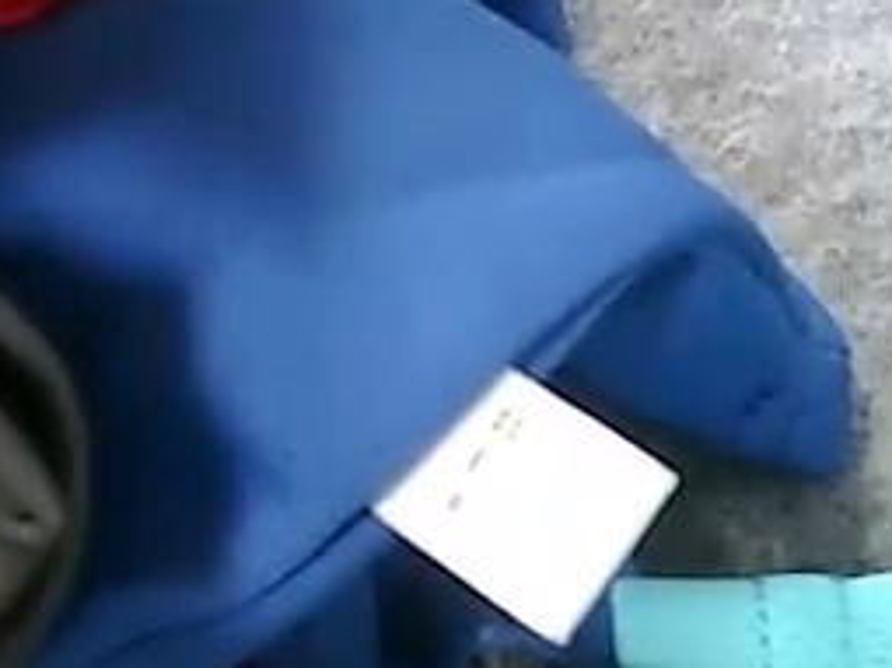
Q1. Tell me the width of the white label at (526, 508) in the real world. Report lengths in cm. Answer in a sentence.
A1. The width across the white label at (526, 508) works out to 1.5 centimeters.

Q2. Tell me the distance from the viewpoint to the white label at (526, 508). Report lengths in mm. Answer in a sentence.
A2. Looking through the camera, the white label at (526, 508) is about 108 millimeters away.

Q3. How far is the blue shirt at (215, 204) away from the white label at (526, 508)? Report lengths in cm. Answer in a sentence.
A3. Between the blue shirt at (215, 204) and the white label at (526, 508), the distance is 3.2 centimeters.

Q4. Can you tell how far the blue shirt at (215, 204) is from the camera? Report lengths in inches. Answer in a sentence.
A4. The blue shirt at (215, 204) lies at roughly 4.5 inches from the camera.

